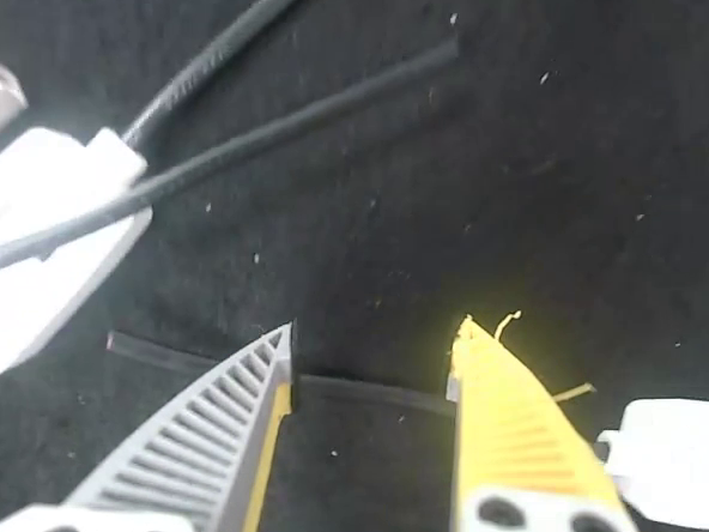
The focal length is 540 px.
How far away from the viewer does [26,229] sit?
0.371ft

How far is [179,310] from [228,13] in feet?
0.246

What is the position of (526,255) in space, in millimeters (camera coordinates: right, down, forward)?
(47, -3, 149)

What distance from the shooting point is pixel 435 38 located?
140mm

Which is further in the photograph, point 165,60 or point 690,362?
point 690,362

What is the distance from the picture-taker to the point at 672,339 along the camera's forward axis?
0.156m

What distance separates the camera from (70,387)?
0.139 meters

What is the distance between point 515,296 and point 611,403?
1.67 inches

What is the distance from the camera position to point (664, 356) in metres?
0.156

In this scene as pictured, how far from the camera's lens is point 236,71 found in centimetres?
13.5

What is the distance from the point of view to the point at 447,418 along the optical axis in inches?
5.96

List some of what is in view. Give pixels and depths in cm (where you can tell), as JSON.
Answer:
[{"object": "thin black cord", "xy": [365, 391]}, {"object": "white two-prong plug", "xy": [35, 291], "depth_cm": 11.5}]

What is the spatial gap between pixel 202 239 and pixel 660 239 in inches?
4.89

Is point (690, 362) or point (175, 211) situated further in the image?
point (690, 362)

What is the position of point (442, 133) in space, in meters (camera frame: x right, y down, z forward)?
(0.023, -0.035, 0.143)

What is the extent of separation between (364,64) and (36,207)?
0.272 ft

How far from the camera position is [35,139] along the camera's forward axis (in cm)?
11.1
